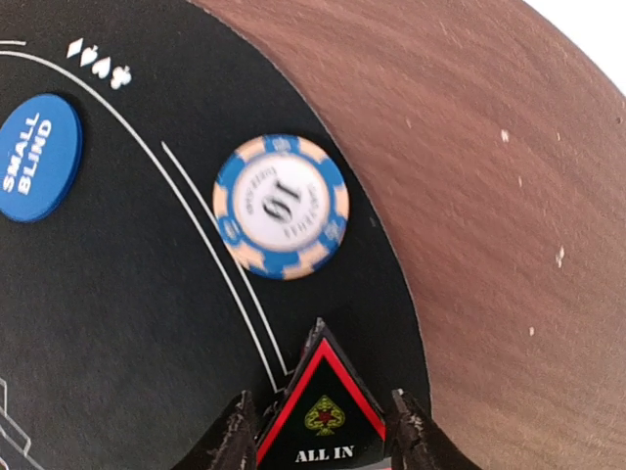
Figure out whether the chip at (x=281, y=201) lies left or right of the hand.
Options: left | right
left
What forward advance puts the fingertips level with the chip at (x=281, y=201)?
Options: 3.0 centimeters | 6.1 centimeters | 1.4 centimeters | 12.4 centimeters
3.0 centimeters
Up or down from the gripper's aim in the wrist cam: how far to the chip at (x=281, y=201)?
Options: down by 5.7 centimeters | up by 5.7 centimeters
up by 5.7 centimeters
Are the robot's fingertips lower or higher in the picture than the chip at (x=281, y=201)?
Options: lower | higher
lower
